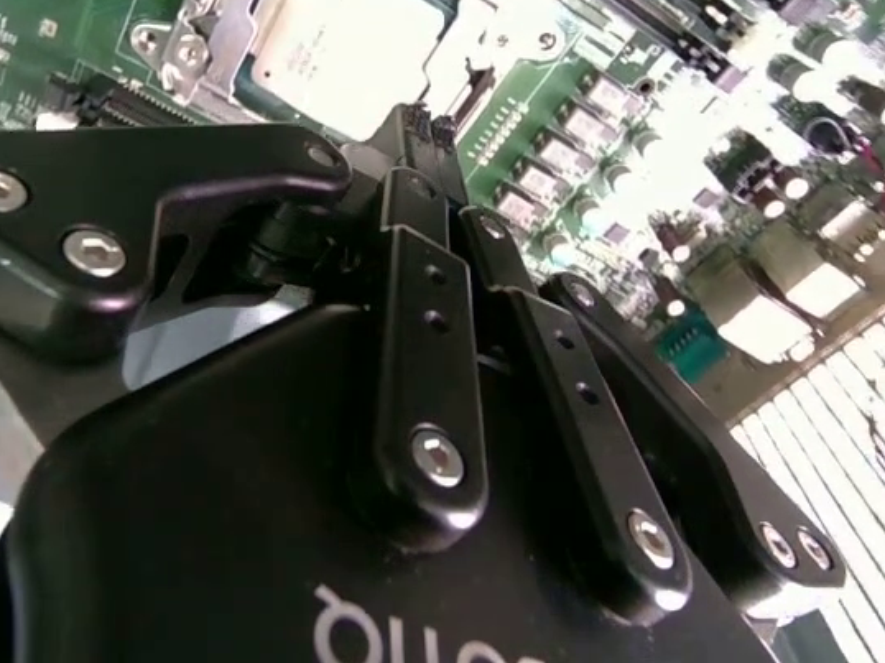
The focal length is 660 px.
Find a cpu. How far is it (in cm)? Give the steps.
Pixel: (351, 28)
Endpoints: (282, 3), (419, 92)
Span in pixels = sqrt((419 - 282)^2 + (92 - 3)^2) = 163 px
True span ≈ 4.3 cm
Distance = focal length * true span / span in pixels = 660 * 4.3 / 163 = 17.4 cm
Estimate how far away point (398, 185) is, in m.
0.124
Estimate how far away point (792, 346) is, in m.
0.199
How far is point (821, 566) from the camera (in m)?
0.090
